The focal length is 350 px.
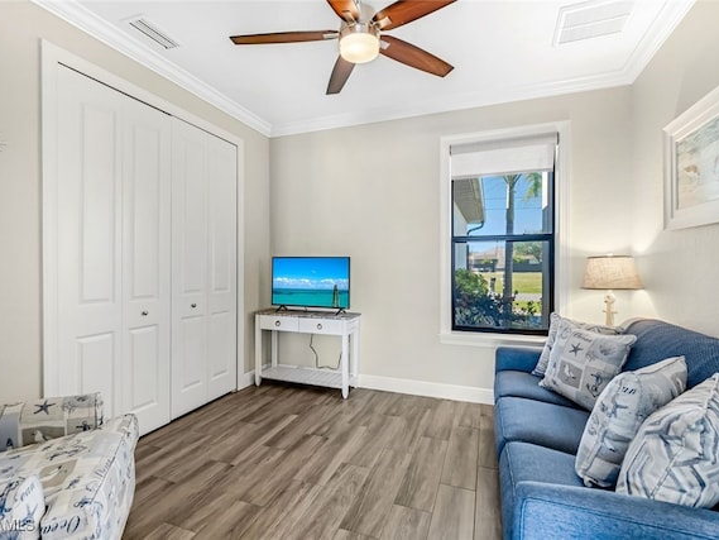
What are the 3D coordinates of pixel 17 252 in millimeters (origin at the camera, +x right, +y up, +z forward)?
(-1821, 95, 1834)

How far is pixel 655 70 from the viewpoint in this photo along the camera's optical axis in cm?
242

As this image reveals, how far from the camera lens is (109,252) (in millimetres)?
2292

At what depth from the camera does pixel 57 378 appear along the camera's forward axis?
2.01 m

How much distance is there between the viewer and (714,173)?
5.76ft

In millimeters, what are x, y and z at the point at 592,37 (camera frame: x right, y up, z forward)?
(1535, 1541, 2382)

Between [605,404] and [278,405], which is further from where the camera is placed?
[278,405]

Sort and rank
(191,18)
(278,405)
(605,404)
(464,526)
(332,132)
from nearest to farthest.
(605,404), (464,526), (191,18), (278,405), (332,132)

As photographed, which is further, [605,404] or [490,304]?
[490,304]

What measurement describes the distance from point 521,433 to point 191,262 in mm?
2639

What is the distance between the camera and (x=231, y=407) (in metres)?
3.04

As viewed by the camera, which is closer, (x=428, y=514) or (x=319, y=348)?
(x=428, y=514)

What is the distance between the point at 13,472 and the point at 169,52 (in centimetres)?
262

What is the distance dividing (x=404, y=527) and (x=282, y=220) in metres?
3.05

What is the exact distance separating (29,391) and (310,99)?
2.94 meters

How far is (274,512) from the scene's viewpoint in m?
1.74

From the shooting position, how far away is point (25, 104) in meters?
1.87

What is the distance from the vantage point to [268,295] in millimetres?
3902

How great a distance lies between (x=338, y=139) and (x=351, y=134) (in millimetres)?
159

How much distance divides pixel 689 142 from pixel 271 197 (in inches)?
135

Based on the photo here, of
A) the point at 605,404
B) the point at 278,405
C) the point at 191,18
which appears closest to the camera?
the point at 605,404

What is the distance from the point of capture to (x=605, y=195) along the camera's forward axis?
2882mm

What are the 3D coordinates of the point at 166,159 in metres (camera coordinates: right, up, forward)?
(-1.49, 0.85, 2.68)
